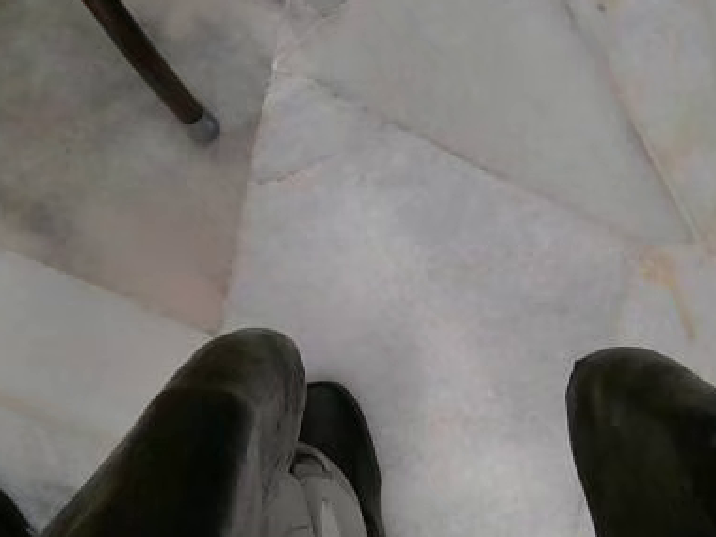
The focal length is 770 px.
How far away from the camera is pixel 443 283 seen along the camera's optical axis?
64.1 cm

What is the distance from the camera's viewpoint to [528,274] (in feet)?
2.094

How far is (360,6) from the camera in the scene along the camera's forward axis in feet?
2.184

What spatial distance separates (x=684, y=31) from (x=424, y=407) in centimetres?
38.8

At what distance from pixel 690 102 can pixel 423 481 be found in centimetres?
39.1

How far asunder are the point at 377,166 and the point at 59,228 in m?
0.279

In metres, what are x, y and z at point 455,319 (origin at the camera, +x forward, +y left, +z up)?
(0.638, -0.082, -0.044)

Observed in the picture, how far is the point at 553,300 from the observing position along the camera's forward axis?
635 millimetres

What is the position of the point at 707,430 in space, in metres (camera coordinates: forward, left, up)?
(0.071, -0.033, -0.015)

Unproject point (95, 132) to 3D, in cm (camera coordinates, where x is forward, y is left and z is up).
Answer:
(66.6, 22.7, 11.6)

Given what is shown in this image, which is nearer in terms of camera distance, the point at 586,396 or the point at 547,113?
the point at 586,396

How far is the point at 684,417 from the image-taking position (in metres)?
0.074

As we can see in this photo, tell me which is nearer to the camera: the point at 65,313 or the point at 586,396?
the point at 586,396

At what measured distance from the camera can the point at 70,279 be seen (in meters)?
0.656

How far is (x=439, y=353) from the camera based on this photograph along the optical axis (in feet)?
2.085

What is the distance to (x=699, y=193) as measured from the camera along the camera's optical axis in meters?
0.638

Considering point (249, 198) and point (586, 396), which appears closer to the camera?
point (586, 396)

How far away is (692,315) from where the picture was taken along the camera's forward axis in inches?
24.77

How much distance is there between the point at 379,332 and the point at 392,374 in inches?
1.45

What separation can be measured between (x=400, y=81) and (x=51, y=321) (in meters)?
0.362

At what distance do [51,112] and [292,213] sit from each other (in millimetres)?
228
